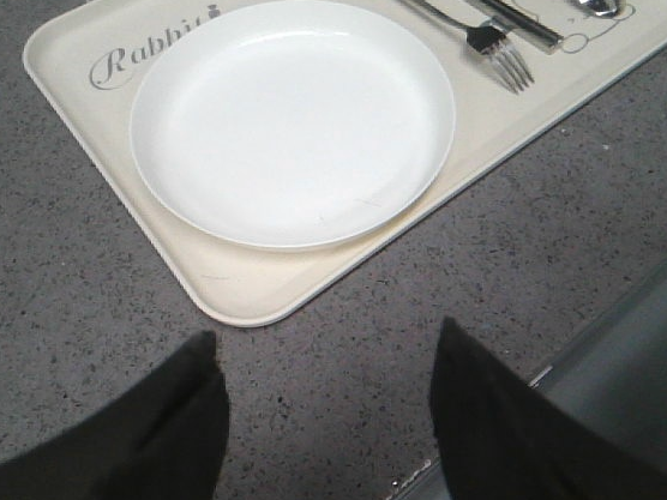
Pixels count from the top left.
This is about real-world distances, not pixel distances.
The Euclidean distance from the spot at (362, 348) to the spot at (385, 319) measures 2 centimetres.
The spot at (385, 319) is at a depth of 29 centimetres.
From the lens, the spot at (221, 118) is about 35 centimetres away.
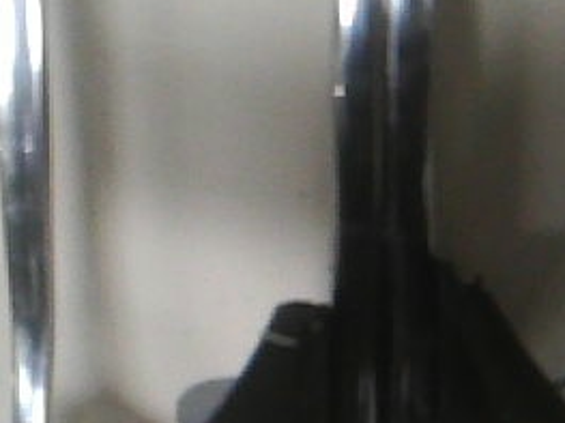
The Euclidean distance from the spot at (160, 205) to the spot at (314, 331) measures 4 centimetres.
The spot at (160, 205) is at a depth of 14 centimetres.
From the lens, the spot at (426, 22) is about 11 centimetres away.
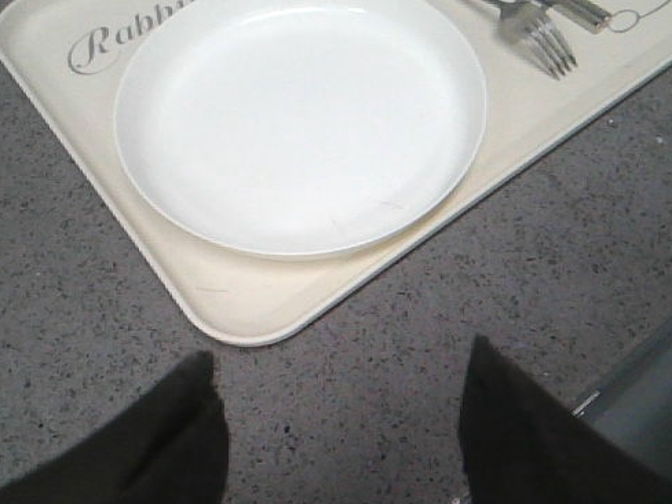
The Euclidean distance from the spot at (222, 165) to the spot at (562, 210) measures 17 centimetres.
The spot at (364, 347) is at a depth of 29 centimetres.
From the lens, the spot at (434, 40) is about 36 centimetres away.
